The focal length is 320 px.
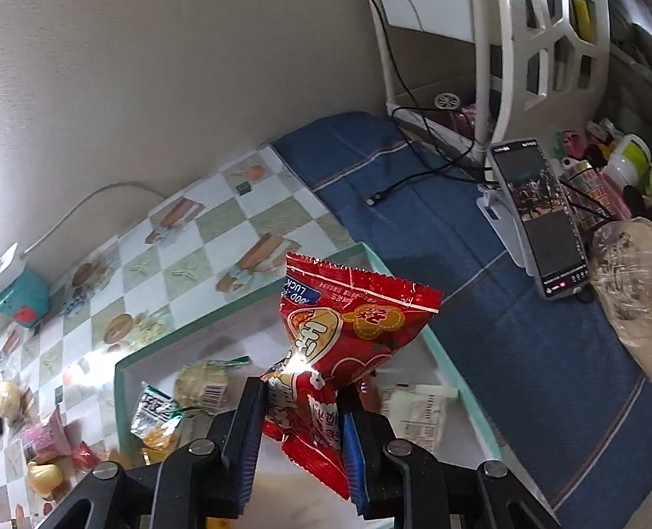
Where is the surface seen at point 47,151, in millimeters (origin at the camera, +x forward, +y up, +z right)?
(321, 185, -398)

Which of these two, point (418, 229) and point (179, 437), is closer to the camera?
point (179, 437)

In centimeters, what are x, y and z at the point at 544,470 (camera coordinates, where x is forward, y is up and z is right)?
(17.9, -15.9, 18.7)

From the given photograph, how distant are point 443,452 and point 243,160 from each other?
1.529 ft

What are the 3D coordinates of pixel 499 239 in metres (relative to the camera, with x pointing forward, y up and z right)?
(0.324, 0.032, 0.195)

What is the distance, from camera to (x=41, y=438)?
0.730 ft

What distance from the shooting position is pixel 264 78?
1.472ft

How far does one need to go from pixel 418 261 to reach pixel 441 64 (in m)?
0.496

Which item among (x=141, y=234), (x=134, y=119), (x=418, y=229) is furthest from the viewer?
(x=141, y=234)

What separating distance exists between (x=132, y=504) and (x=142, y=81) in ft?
1.610

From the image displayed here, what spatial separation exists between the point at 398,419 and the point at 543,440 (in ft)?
0.448

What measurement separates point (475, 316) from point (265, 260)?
229 mm

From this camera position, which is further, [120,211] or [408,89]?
[408,89]

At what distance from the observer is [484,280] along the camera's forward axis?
0.298 m

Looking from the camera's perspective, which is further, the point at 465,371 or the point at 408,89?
the point at 408,89

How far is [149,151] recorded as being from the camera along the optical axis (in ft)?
1.392

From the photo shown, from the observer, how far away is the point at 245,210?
41.9 cm

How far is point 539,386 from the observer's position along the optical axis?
224mm

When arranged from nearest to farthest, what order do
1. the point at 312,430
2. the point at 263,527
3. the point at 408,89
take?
the point at 312,430 < the point at 263,527 < the point at 408,89

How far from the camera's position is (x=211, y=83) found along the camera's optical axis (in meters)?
0.412

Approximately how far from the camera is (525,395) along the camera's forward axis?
0.223 m

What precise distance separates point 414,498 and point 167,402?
0.848 feet

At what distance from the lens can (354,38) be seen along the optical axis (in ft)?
1.534
